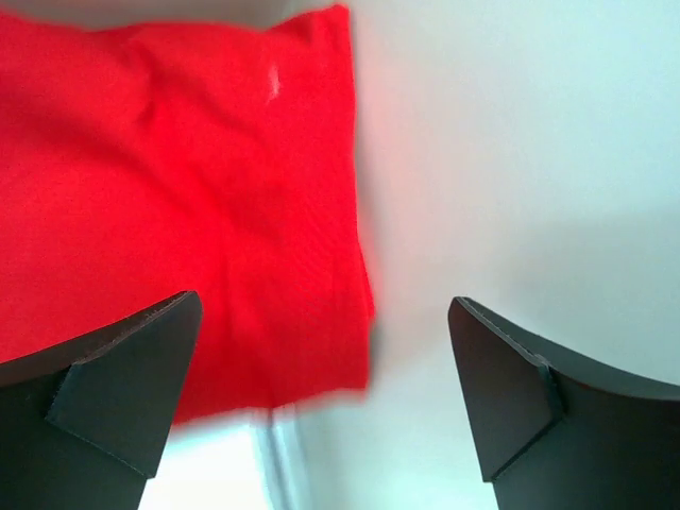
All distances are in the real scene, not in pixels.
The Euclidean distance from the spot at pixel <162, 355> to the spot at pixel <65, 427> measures 1.7 in.
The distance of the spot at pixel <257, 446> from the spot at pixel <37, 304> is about 6.4 in.
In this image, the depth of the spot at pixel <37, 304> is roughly 8.3 in.
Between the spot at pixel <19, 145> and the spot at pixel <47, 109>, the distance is 0.9 in.
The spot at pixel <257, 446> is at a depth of 11.3 in.
